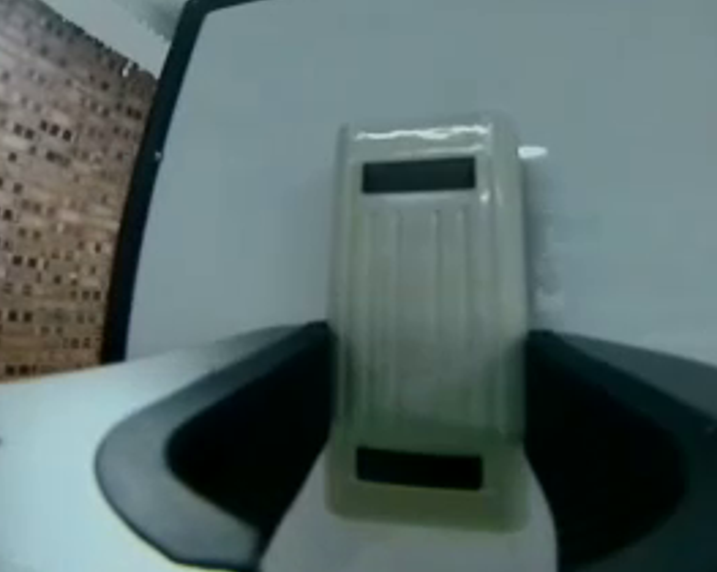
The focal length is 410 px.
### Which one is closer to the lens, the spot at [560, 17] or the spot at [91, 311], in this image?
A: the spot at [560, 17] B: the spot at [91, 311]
A

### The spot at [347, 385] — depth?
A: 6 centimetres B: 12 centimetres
B

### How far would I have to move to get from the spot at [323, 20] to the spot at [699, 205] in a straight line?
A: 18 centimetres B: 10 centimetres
A

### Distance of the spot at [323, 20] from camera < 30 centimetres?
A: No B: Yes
B

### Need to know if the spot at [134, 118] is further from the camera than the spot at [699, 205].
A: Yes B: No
A

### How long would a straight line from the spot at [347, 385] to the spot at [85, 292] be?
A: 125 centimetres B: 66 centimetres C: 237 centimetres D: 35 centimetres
C

